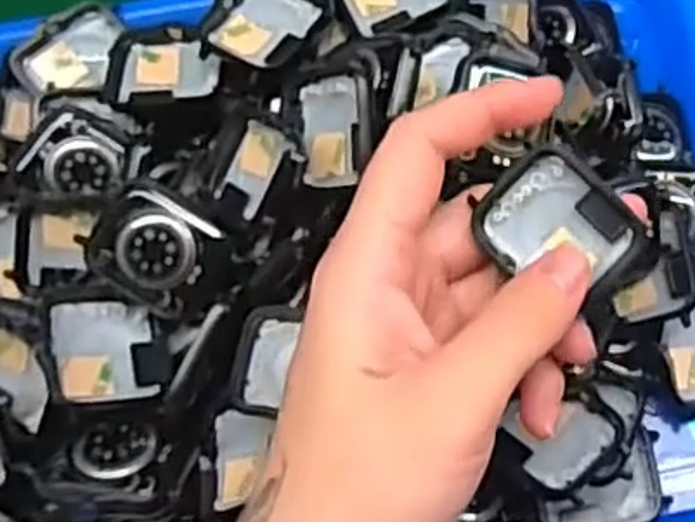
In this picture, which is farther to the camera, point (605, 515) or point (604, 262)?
point (605, 515)

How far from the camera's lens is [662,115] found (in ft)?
1.188

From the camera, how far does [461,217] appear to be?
283 millimetres

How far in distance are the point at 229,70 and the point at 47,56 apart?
7.6cm

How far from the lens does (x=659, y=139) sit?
36.0cm

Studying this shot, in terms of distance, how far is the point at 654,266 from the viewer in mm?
331

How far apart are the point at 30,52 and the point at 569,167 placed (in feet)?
0.742

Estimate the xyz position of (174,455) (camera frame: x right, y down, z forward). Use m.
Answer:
(-0.052, 0.062, 0.336)

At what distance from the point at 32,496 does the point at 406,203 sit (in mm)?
162

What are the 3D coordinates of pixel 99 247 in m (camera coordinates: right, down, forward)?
(-0.078, -0.005, 0.349)

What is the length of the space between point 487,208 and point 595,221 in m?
0.032

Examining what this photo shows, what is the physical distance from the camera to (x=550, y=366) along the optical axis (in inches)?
11.11

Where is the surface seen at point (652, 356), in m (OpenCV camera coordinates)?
(0.105, 0.033, 0.327)

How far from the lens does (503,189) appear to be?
28.0 centimetres

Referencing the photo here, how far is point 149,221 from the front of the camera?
345mm

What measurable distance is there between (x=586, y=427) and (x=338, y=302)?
112 millimetres

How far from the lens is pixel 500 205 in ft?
0.930

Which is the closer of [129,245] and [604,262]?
[604,262]

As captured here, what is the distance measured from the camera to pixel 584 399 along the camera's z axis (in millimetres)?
317

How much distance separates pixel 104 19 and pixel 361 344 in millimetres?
217
